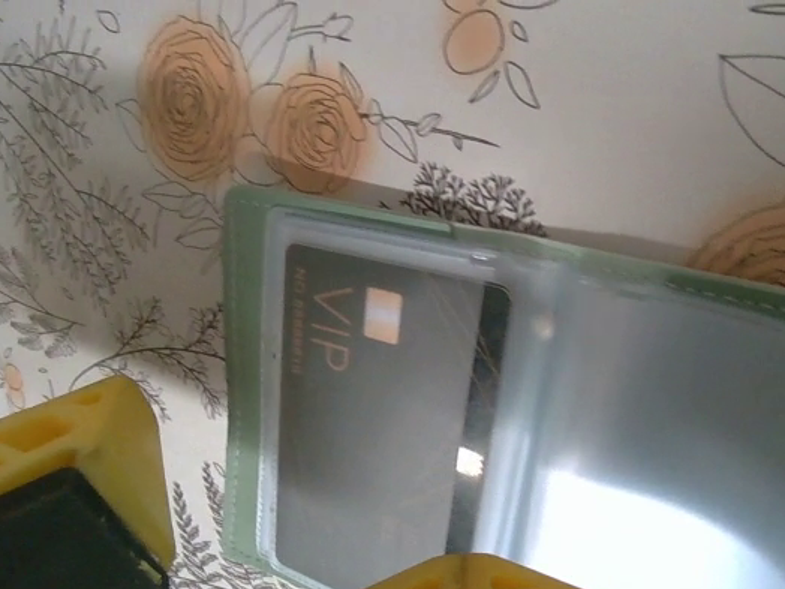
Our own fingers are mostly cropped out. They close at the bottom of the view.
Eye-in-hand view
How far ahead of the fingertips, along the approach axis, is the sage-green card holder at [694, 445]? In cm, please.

That'd be 2.1 centimetres.

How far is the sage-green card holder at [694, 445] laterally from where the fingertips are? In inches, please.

Estimate: 1.7 inches to the right.

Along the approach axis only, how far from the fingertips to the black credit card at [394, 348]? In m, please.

I'd say 0.055 metres.

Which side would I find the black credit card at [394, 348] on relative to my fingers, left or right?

left

